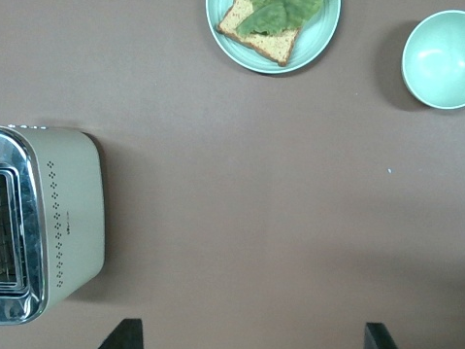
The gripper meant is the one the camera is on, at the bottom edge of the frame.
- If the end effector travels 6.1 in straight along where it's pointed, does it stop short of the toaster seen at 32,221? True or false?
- True
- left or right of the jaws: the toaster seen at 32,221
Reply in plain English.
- In the photo, the toaster seen at 32,221 is found to the left of the gripper.
